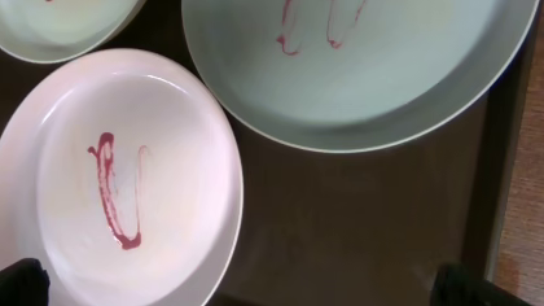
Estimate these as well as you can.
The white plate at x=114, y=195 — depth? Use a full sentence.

Seen from the camera, the white plate at x=114, y=195 lies at a depth of 10.6 inches.

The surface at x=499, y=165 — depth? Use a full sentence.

Seen from the camera, the surface at x=499, y=165 lies at a depth of 8.7 inches.

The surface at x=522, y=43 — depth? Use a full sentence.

Seen from the camera, the surface at x=522, y=43 lies at a depth of 8.5 inches.

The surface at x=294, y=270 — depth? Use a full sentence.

Seen from the camera, the surface at x=294, y=270 lies at a depth of 9.8 inches.

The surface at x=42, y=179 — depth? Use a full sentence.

Seen from the camera, the surface at x=42, y=179 lies at a depth of 11.2 inches.

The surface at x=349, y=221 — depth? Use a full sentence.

Seen from the camera, the surface at x=349, y=221 lies at a depth of 9.5 inches.

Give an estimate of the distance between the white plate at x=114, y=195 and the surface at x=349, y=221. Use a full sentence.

The surface at x=349, y=221 lies at a distance from the white plate at x=114, y=195 of about 5.8 inches.

